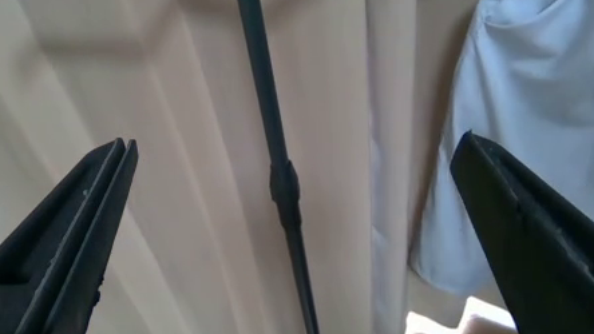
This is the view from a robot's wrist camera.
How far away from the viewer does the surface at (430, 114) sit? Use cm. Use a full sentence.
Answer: From the viewpoint of this photo, the surface at (430, 114) is 64.2 centimetres away.
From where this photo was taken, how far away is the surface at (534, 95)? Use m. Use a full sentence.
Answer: Relative to the camera, the surface at (534, 95) sits at a depth of 0.561 metres.
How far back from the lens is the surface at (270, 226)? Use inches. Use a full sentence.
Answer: The surface at (270, 226) sits 28.9 inches from the camera.
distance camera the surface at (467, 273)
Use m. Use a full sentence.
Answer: From where the picture was taken, the surface at (467, 273) is about 0.867 metres away.
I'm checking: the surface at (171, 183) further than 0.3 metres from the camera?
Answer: Yes.
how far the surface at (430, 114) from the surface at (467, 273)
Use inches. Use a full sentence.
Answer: Measured in 3D, the distance from the surface at (430, 114) to the surface at (467, 273) is 15.2 inches.
